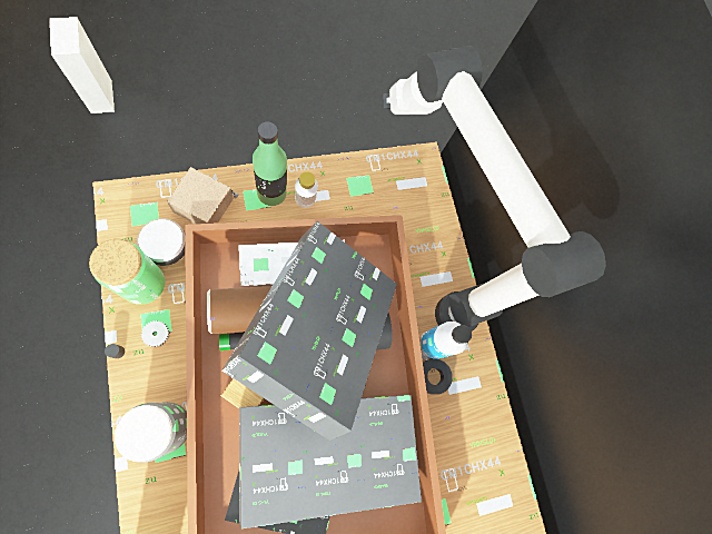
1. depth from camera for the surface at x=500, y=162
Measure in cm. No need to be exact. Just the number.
59
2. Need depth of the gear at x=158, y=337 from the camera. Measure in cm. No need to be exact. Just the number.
83
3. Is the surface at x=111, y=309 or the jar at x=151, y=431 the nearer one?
jar at x=151, y=431
